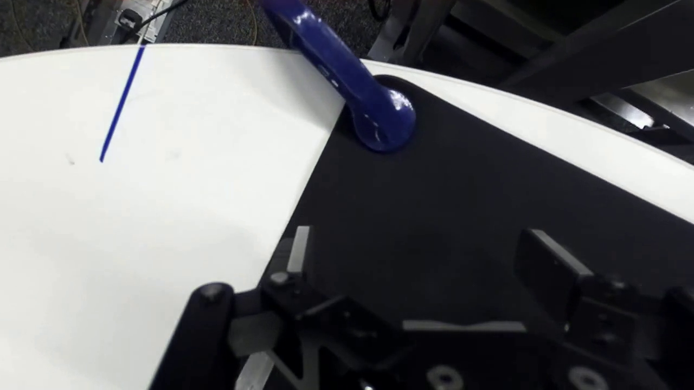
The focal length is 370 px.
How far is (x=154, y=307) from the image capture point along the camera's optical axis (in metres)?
0.201

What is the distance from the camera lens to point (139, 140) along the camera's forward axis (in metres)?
0.193

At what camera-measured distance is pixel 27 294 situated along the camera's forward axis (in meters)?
0.205

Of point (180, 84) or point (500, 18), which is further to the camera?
point (500, 18)

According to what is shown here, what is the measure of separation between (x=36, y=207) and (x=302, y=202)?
0.475 ft

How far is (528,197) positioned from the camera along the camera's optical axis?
0.184 metres

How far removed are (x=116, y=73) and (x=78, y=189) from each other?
64 mm

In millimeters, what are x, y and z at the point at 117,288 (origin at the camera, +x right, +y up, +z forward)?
(-122, -51, 202)

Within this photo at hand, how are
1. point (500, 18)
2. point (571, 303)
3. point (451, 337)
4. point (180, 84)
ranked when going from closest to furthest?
point (451, 337) → point (571, 303) → point (180, 84) → point (500, 18)

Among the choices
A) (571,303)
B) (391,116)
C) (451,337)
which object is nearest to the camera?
(451,337)

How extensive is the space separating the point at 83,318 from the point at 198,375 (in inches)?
6.81

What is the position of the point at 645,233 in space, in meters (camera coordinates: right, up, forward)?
(0.149, -0.019, 0.182)

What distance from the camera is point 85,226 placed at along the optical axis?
199 mm

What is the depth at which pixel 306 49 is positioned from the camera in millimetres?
152

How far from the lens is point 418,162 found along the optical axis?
18.5cm

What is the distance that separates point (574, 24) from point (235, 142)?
0.622 meters

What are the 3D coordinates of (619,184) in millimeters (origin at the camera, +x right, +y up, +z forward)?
(136, 5, 182)

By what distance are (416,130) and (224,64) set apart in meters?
0.102

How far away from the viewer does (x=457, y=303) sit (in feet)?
0.626

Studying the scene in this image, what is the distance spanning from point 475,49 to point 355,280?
0.766 metres

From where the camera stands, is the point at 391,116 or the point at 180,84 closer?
the point at 391,116

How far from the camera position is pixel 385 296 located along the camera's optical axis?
193 mm

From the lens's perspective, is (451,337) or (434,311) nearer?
(451,337)
